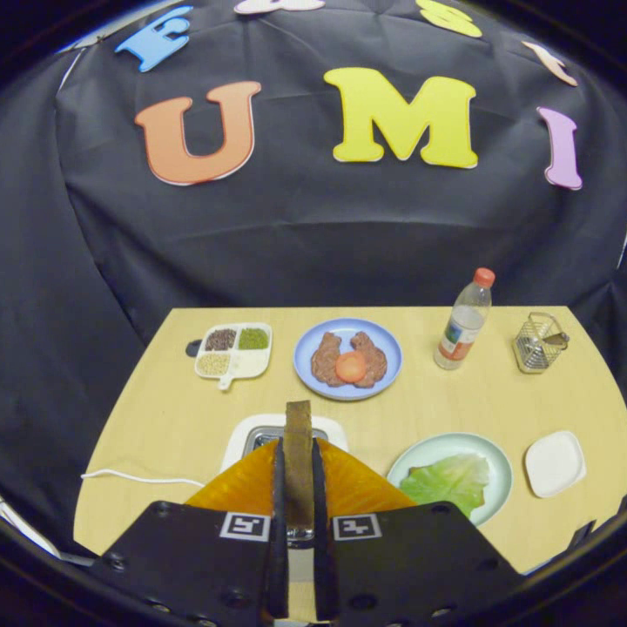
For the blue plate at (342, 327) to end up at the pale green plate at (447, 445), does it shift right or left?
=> right
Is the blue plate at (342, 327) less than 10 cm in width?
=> no
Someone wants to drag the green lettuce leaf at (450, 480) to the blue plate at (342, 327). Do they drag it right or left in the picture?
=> left
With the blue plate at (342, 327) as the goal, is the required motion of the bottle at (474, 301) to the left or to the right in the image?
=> left
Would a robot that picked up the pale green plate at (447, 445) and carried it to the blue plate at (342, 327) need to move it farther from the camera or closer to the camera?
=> farther
